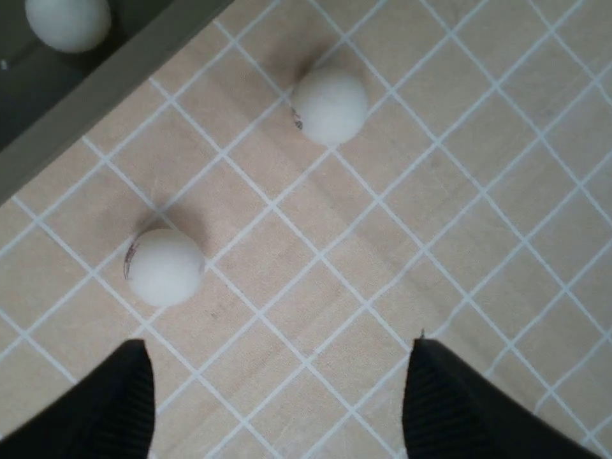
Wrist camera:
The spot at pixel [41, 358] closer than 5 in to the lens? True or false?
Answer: False
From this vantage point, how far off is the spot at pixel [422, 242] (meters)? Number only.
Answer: 0.335
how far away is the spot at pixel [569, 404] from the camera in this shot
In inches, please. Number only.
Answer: 14.1
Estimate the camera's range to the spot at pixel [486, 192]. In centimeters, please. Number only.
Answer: 34.2
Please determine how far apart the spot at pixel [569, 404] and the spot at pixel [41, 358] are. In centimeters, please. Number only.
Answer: 30.7
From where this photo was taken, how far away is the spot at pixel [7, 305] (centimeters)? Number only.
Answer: 29.1
